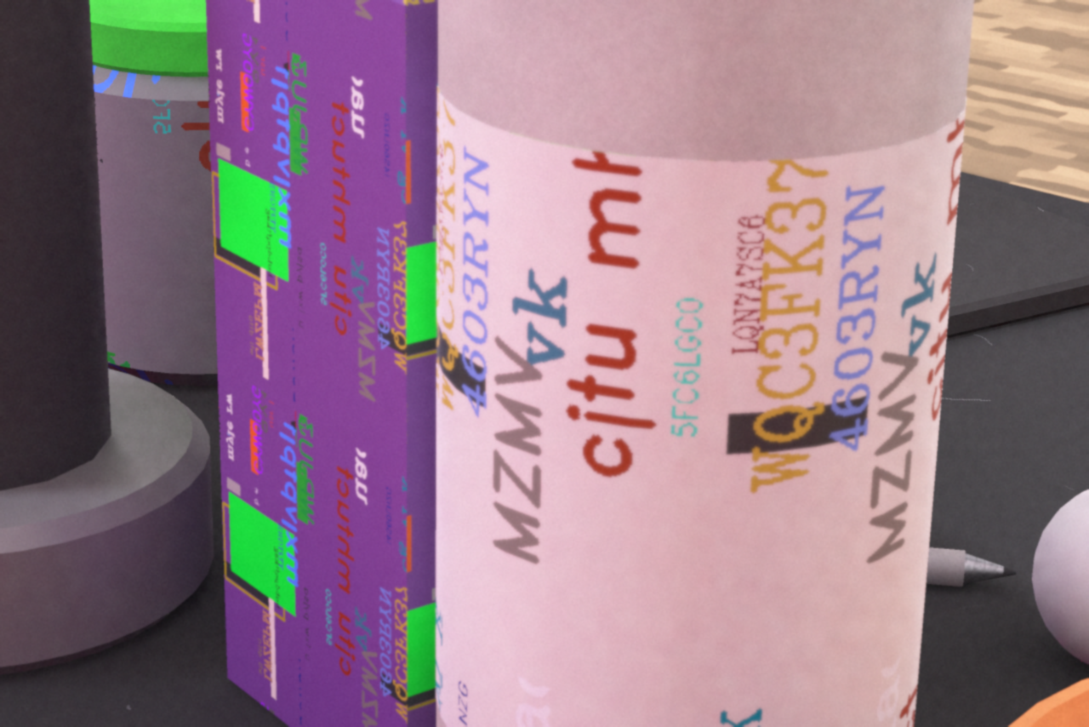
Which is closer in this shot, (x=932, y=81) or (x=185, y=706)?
(x=932, y=81)

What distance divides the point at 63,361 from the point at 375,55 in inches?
5.63

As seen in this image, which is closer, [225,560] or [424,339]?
[424,339]

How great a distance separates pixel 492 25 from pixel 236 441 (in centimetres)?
15.6

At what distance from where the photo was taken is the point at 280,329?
48.2 centimetres

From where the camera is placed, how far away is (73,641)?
536 mm

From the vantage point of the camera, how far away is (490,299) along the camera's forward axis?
1.295 feet

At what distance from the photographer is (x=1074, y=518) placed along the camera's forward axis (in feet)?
1.750

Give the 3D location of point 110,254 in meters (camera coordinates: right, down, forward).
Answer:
(-0.120, -0.030, 0.679)

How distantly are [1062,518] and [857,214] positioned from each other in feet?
0.593

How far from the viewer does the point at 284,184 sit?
46.9cm

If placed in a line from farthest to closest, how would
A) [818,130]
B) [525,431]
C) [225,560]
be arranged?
[225,560], [525,431], [818,130]

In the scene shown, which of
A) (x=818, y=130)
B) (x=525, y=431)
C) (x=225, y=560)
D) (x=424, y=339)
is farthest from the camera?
(x=225, y=560)

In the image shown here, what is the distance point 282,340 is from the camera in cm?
48.3

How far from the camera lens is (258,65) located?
0.468 metres

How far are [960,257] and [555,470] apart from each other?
40.9cm

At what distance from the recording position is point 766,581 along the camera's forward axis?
396mm

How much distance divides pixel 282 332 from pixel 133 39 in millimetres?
201

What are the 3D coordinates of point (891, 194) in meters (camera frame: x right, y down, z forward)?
(0.054, -0.026, 0.382)

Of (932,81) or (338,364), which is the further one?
(338,364)

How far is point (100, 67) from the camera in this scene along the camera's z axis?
667 millimetres

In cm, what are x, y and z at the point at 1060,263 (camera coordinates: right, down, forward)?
(16.4, -3.2, 77.6)

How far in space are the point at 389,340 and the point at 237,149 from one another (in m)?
0.058
